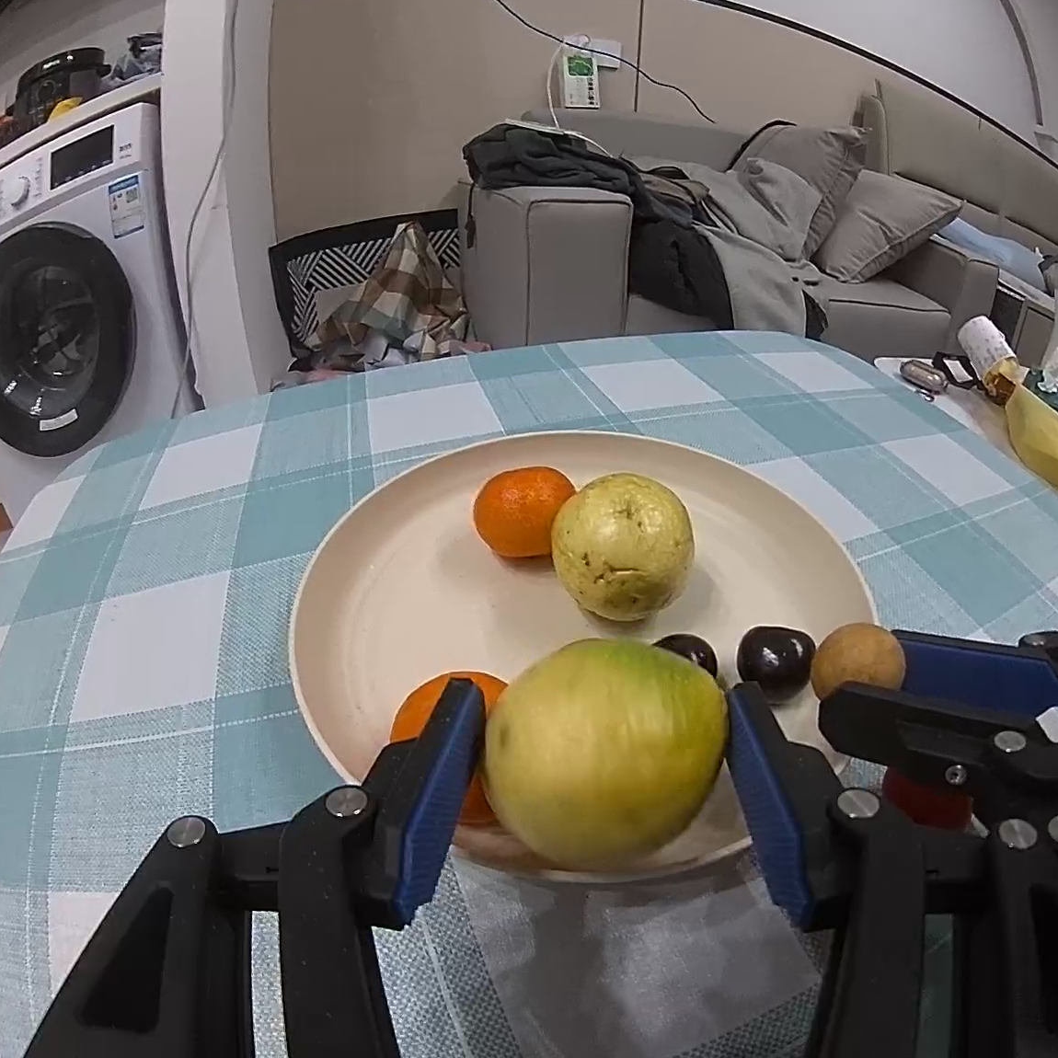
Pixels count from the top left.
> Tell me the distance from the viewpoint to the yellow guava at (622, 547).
About 17.0 cm
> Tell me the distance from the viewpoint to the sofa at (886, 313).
About 113.8 cm
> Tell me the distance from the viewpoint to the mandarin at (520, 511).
About 20.0 cm
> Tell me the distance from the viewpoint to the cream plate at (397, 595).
About 20.2 cm
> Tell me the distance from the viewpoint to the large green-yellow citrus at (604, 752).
About 9.4 cm
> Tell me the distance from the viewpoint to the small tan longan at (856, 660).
About 12.9 cm
